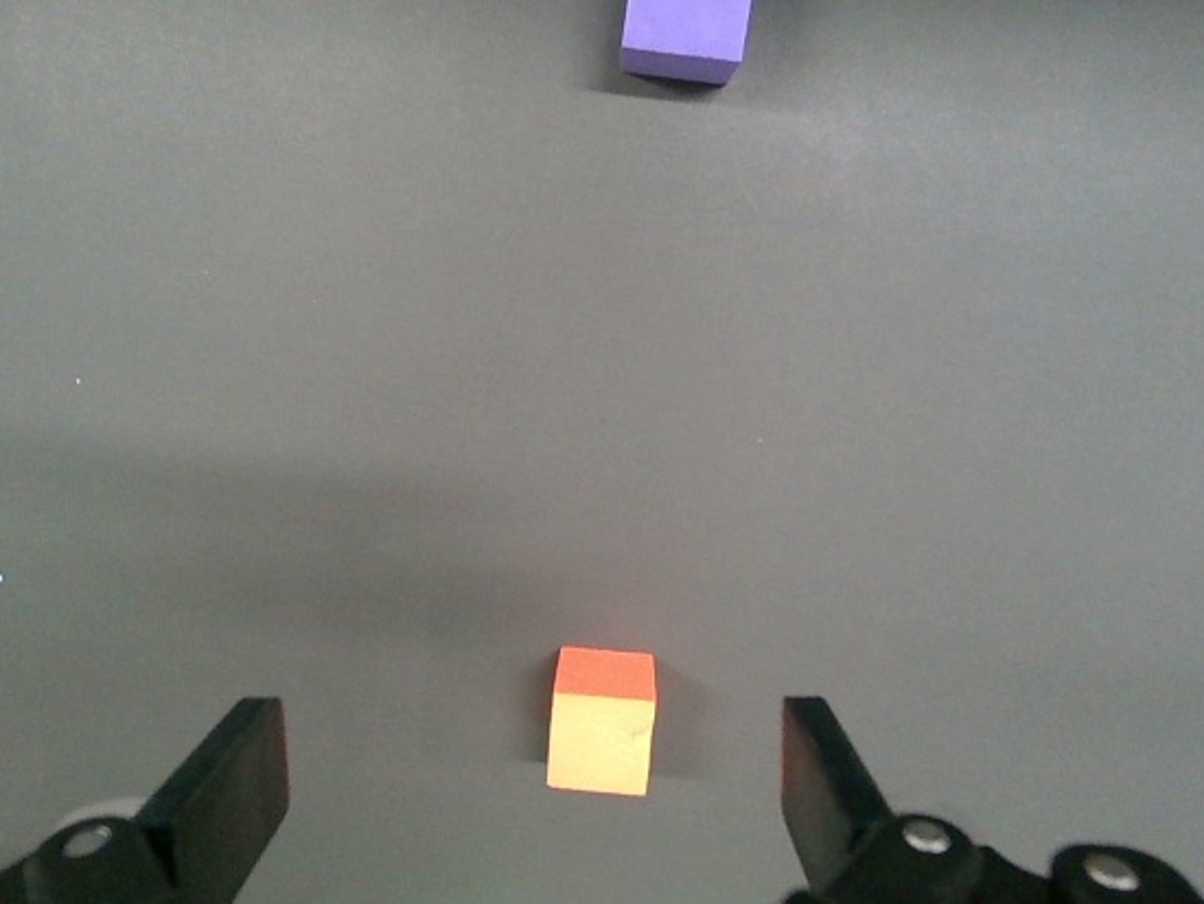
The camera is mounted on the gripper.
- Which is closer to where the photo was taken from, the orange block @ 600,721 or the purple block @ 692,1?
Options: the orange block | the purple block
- the purple block
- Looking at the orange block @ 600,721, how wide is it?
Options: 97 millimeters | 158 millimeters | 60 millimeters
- 60 millimeters
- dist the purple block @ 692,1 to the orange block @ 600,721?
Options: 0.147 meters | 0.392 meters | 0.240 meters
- 0.392 meters
